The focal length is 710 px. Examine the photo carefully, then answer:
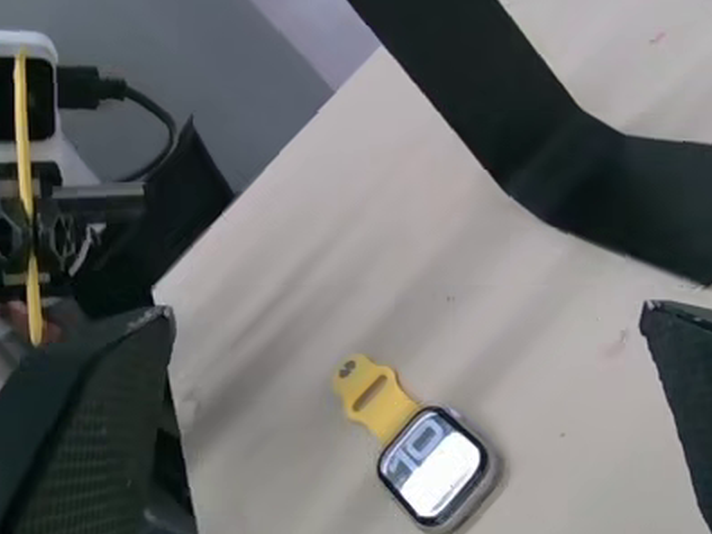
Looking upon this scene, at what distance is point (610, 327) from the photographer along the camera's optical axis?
0.796 ft

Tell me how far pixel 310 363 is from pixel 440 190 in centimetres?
12.4

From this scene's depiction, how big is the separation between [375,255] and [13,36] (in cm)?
21.3

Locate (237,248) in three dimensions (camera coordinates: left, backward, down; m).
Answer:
(0.104, -0.617, -0.015)

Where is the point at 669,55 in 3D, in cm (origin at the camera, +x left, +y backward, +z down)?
(-14.9, -34.1, -10.1)

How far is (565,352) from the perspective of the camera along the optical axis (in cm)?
25.0

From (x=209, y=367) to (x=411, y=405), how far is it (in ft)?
0.720

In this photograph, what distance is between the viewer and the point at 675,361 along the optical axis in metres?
0.097

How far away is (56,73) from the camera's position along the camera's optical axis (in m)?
0.316

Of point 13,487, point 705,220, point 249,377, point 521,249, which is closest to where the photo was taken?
point 13,487

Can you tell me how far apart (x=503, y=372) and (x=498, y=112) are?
111 mm

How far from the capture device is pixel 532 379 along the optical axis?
0.826 feet

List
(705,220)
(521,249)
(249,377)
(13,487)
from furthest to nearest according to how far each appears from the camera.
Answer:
(249,377) > (521,249) > (705,220) > (13,487)

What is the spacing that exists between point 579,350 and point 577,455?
42 millimetres

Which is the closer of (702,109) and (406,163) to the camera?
(702,109)

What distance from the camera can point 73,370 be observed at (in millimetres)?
73

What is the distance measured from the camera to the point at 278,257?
1.716ft

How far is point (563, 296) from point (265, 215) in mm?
388

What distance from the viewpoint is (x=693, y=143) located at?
275 mm

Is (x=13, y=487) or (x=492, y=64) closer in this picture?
(x=13, y=487)

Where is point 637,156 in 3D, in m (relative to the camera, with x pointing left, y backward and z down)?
(-0.115, -0.295, -0.045)

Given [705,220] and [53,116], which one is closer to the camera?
[705,220]

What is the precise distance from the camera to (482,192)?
0.374 meters
